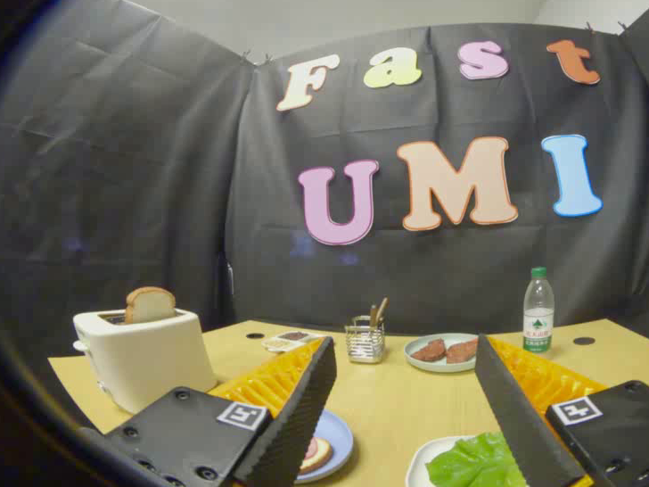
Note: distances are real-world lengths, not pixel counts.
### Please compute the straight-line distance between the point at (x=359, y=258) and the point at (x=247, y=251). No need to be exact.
My estimate is 468mm.

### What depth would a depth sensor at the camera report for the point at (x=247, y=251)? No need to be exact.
1159mm or so.

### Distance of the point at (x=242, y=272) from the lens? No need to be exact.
That's 1158mm.

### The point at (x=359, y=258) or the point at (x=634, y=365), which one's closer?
The point at (x=634, y=365) sits closer.

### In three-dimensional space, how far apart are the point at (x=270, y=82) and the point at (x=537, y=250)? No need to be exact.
Around 1421mm.

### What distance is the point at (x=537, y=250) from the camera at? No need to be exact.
719mm from the camera.

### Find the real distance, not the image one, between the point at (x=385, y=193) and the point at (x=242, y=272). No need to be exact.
Around 662mm.

